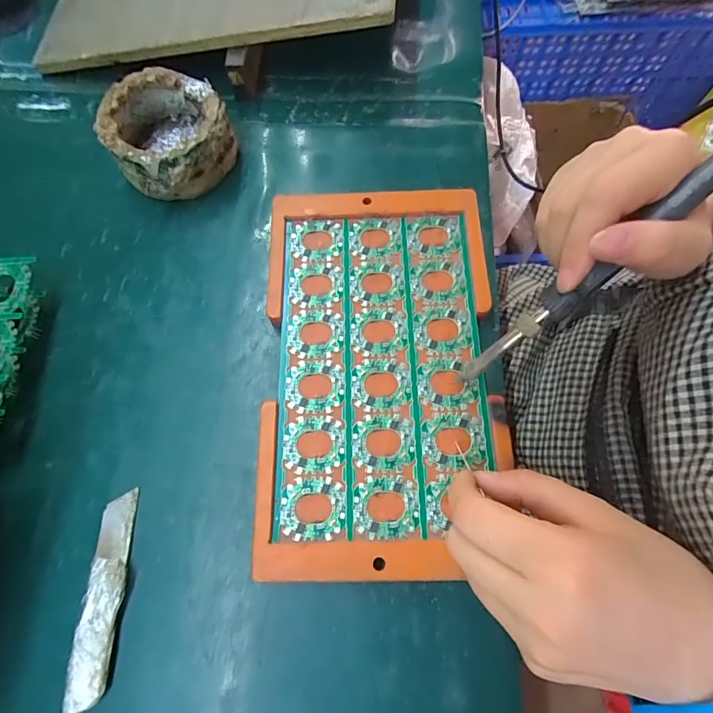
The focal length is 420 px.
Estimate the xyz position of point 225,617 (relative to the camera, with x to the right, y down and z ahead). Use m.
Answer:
(-0.070, 0.139, 0.221)

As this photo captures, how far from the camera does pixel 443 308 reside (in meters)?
0.264

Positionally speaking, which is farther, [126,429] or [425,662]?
[126,429]

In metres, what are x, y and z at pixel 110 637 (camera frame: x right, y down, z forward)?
(-0.127, 0.145, 0.214)

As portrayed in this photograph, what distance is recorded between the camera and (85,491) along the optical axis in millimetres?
241

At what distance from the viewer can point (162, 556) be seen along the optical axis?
0.763ft

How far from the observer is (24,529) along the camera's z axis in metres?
0.236

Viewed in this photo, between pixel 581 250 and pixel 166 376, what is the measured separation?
24.0 cm

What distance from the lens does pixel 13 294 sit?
255 millimetres

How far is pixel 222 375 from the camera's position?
26.2cm

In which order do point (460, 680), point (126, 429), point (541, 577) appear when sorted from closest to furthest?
point (541, 577)
point (460, 680)
point (126, 429)

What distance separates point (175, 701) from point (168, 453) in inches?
4.87

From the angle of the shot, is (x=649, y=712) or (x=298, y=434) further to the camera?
(x=298, y=434)

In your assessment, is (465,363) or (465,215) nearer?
(465,363)

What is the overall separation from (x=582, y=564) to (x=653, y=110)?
1261 millimetres

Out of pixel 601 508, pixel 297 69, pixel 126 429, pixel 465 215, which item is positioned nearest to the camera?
pixel 601 508

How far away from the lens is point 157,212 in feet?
0.994

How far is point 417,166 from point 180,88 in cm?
18.0

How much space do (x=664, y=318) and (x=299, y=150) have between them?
269 mm

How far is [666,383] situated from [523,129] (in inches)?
29.04

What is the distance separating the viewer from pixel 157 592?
22.6cm

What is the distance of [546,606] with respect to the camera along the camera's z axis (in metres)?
0.150

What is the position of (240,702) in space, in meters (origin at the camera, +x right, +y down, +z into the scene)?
(-0.058, 0.172, 0.207)
